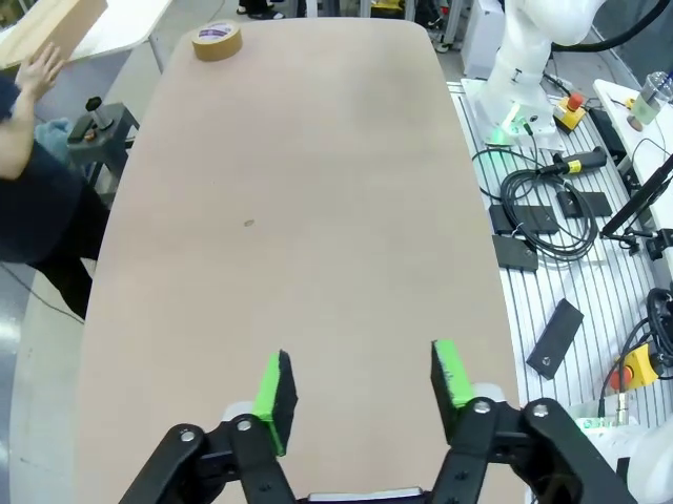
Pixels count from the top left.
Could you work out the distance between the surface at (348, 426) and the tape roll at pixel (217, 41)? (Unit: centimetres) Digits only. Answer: 74.9
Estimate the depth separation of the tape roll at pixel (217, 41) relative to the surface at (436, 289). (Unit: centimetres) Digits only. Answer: 18.7
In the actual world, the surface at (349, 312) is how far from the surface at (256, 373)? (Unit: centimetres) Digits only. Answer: 14.1
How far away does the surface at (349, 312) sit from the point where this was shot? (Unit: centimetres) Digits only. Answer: 48.1
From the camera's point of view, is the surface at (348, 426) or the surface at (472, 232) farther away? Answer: surface at (472, 232)
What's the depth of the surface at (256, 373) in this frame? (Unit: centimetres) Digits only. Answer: 44.5
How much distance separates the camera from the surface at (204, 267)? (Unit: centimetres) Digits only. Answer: 50.4
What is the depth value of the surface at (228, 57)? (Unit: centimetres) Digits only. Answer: 72.2
